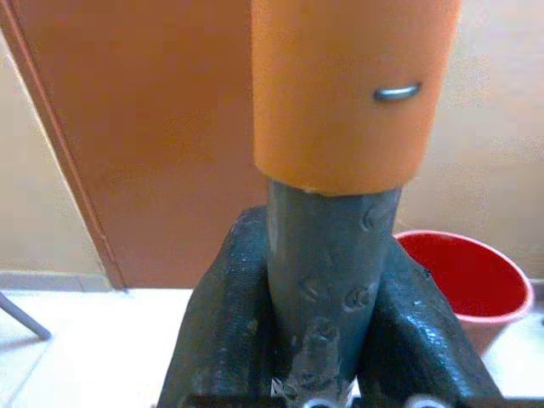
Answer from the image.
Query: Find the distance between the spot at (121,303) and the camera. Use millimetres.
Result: 1075
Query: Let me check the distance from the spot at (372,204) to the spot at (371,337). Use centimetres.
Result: 2.5
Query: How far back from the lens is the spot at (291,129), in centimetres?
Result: 5.5
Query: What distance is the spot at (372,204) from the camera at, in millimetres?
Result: 61
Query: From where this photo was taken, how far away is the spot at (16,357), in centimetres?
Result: 93.6
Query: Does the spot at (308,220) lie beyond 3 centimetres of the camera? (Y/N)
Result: Y
